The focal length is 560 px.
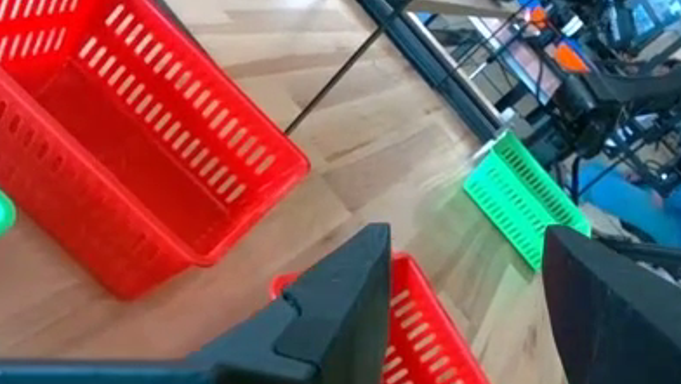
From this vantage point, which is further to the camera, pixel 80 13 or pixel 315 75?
pixel 315 75

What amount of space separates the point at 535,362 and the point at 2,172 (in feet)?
1.335

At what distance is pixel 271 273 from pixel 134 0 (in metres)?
0.164

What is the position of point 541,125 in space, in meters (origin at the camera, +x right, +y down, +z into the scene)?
(0.275, -0.090, 0.737)

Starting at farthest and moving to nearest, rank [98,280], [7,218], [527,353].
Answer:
[527,353]
[98,280]
[7,218]

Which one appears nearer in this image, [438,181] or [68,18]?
[68,18]

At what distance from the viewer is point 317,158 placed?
443 millimetres

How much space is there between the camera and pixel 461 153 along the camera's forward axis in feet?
2.206

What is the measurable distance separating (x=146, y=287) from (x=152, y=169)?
0.089 meters

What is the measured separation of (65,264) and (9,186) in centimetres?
3.9

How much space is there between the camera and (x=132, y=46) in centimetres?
31.9

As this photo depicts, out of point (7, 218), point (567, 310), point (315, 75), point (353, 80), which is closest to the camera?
point (567, 310)

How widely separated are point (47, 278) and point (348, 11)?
0.554 m

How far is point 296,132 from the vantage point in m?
0.444

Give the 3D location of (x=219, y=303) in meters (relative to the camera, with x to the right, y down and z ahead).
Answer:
(-0.058, 0.054, 0.293)

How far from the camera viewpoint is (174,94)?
1.058 ft

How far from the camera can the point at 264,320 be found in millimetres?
70

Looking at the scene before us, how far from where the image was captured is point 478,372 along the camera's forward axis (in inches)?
11.89

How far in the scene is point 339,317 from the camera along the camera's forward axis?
7.0 centimetres

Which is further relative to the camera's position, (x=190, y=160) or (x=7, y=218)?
(x=190, y=160)

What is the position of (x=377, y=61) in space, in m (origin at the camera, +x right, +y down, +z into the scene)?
(0.047, -0.159, 0.682)

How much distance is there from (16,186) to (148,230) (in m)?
0.067

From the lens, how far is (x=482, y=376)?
0.302 meters
